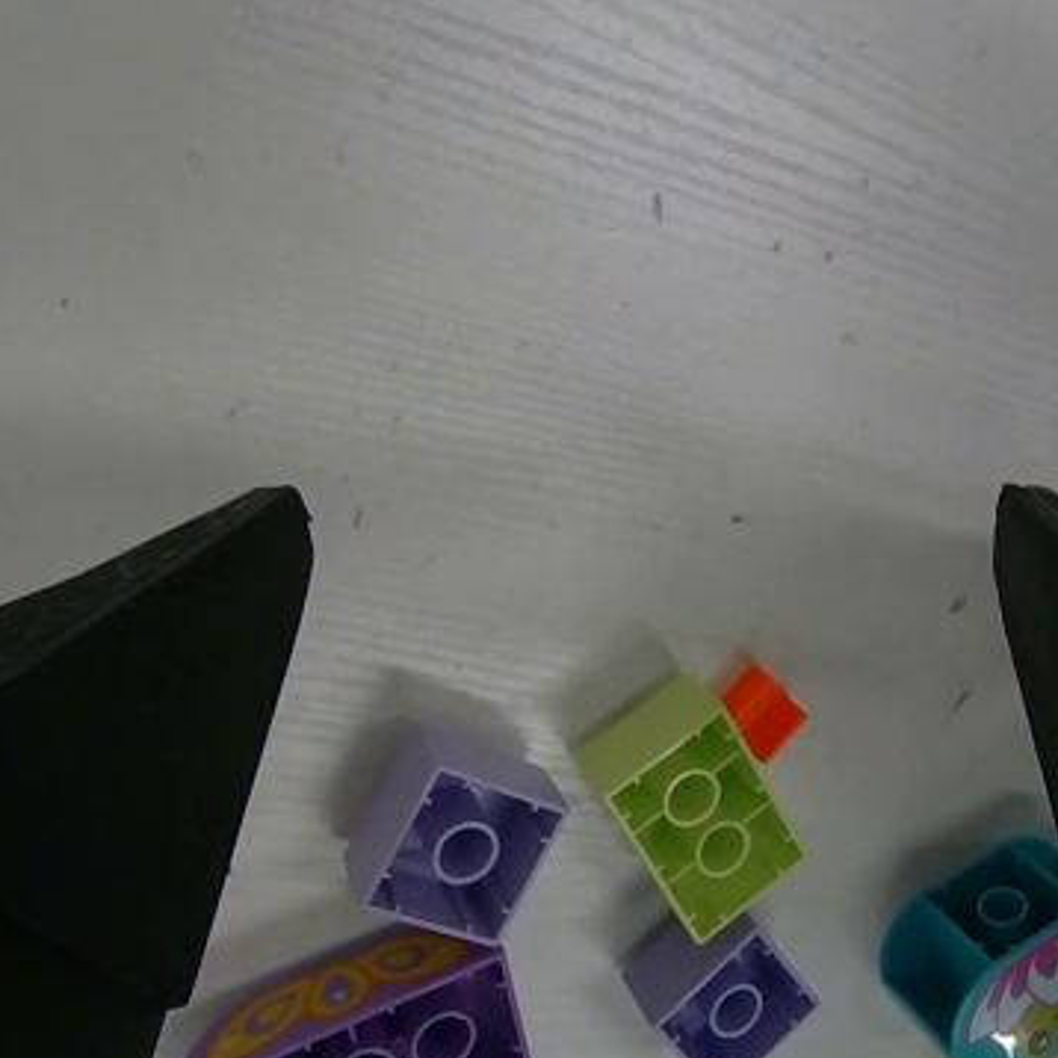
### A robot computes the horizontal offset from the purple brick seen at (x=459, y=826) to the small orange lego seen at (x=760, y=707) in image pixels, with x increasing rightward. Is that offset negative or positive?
Positive

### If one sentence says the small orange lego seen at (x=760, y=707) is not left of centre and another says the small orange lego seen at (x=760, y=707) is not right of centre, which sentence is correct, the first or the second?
The first

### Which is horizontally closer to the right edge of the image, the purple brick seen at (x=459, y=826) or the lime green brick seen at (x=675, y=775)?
The lime green brick

